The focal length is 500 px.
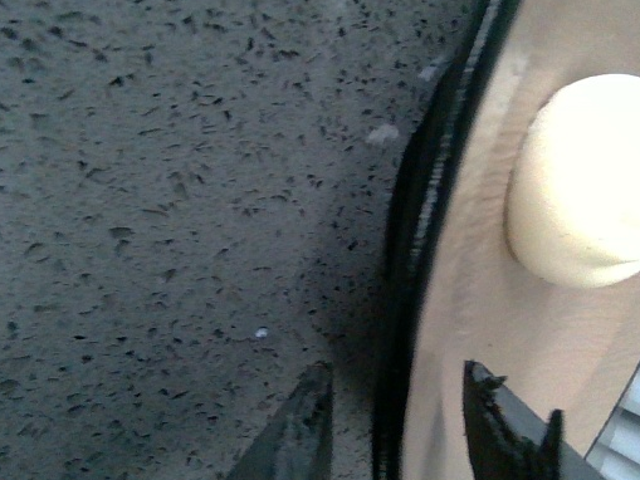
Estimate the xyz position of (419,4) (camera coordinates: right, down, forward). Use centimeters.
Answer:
(2.3, -5.5, 11.9)

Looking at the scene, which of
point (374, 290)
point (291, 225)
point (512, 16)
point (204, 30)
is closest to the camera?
point (512, 16)

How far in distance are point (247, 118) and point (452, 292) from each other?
6.4cm

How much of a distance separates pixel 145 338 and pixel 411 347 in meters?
0.05

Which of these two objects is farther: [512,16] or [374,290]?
[374,290]

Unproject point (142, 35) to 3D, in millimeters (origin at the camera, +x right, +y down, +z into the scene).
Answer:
(-27, -31, 79)

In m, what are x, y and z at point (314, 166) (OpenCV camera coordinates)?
(-0.001, -0.016, 0.110)

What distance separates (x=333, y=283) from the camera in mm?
125

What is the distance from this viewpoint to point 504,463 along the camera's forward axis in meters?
0.07

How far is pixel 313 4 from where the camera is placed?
0.10 meters

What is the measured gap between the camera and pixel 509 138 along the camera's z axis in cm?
12.0

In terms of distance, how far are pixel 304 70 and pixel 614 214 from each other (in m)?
0.08

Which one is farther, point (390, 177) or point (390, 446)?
point (390, 177)

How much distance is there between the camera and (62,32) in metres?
0.07

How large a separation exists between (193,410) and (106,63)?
0.07 meters

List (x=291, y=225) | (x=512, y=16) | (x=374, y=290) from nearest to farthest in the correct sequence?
1. (x=512, y=16)
2. (x=291, y=225)
3. (x=374, y=290)

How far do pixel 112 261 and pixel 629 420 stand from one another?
698 millimetres

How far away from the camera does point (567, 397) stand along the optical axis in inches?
7.42

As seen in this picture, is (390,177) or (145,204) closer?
(145,204)

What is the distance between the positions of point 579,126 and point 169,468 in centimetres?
12.0

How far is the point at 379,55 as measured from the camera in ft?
0.38

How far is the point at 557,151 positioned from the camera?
115 millimetres

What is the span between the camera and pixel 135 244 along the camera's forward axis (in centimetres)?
8.7
